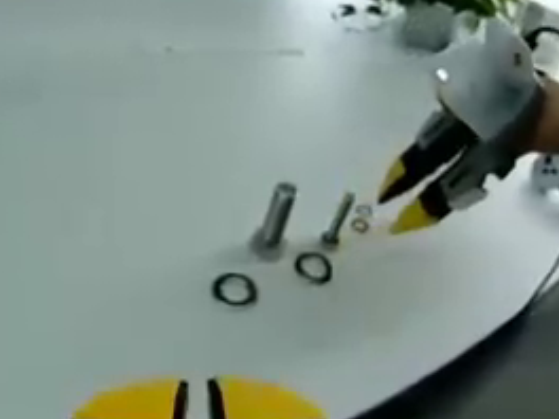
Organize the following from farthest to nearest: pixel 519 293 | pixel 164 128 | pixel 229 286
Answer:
pixel 164 128 → pixel 519 293 → pixel 229 286

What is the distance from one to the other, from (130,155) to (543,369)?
0.482 metres

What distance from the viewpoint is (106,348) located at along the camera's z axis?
285 millimetres

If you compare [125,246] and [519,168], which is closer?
[125,246]

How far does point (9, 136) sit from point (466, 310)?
19.91 inches

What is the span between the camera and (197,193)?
0.429m

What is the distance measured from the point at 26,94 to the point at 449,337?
1.813 feet

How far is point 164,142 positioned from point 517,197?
49.5cm

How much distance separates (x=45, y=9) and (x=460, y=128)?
78.7 centimetres

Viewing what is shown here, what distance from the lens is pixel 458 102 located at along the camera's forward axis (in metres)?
0.292

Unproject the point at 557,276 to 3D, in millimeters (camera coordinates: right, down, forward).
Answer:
(349, 85, 474)

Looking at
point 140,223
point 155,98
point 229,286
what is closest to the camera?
point 229,286

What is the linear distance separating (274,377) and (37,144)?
1.104 ft

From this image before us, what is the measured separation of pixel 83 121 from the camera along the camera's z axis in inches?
18.60

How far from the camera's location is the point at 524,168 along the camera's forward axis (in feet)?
2.211

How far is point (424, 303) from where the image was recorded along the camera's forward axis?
0.393m

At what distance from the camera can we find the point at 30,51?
1.905ft

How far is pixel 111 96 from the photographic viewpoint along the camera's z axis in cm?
52.9

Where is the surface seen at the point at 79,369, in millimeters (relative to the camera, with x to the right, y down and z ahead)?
(-129, 110, 266)

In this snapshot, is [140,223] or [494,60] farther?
[140,223]

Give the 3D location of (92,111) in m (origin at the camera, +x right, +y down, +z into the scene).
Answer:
(-0.221, -0.118, 0.493)

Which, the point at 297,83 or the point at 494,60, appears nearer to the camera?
the point at 494,60

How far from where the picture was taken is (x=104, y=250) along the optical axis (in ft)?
1.140
